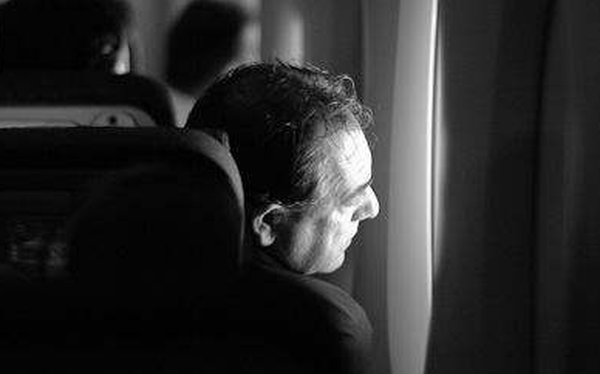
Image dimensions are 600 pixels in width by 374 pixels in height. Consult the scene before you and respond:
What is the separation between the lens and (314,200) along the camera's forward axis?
8.03ft

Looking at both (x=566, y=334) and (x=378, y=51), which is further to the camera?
(x=378, y=51)

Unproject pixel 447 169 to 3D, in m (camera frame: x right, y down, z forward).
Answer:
(0.26, -0.03, 2.89)

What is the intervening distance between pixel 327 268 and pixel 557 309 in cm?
39

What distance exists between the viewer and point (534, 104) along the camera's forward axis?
8.70 ft

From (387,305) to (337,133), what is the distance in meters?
1.36

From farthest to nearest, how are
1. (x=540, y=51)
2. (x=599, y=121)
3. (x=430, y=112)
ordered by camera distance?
(x=430, y=112), (x=540, y=51), (x=599, y=121)

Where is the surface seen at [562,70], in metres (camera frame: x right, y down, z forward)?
(0.42, -0.19, 2.60)

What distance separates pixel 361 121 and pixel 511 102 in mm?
253

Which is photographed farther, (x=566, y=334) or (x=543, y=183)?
(x=543, y=183)

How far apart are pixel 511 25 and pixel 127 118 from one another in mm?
626

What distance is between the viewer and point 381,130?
3.75 m

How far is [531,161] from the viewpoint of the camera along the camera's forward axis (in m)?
2.68

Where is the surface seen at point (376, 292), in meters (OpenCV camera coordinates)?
(0.18, 0.25, 3.85)

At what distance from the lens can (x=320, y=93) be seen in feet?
8.13

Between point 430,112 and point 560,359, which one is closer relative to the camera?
point 560,359

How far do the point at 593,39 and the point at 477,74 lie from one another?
2.06ft

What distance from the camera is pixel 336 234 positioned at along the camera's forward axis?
251 centimetres

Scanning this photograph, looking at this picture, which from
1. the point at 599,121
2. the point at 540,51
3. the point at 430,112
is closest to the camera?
the point at 599,121

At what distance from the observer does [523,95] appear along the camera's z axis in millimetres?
2649

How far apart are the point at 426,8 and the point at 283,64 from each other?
1.07m

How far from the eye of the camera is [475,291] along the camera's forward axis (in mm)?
2759

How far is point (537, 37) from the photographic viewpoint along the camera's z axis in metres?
2.62
